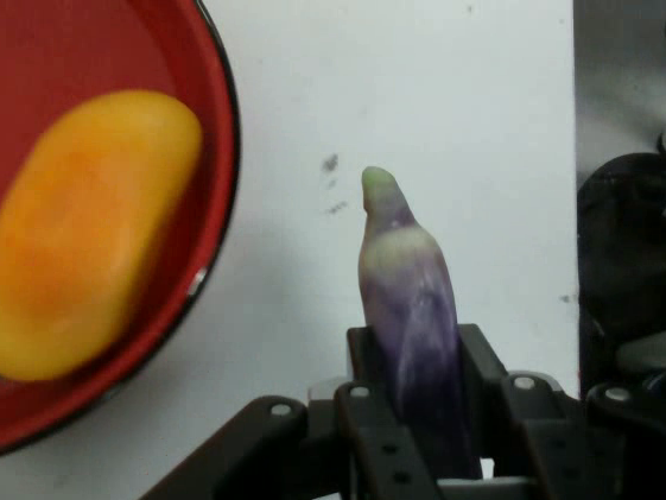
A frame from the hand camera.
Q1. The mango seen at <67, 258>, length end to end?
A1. ~11.4 cm.

